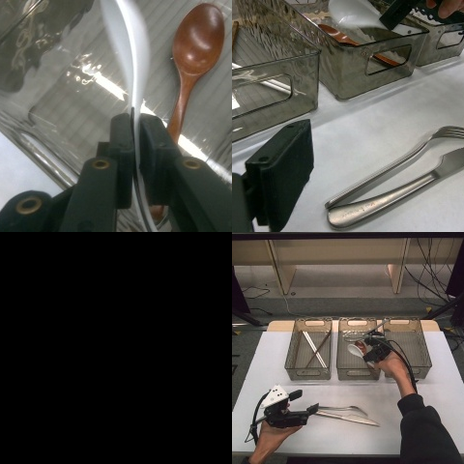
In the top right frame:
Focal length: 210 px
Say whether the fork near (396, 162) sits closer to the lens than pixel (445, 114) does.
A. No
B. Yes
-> B
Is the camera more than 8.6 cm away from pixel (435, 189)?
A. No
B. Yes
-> B
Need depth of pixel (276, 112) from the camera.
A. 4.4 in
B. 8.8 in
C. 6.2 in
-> B
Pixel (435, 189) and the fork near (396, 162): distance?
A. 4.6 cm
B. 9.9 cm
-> A
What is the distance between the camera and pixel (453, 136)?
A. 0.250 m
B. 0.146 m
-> A
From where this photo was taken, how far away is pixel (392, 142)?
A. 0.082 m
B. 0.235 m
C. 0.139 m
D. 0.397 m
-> B
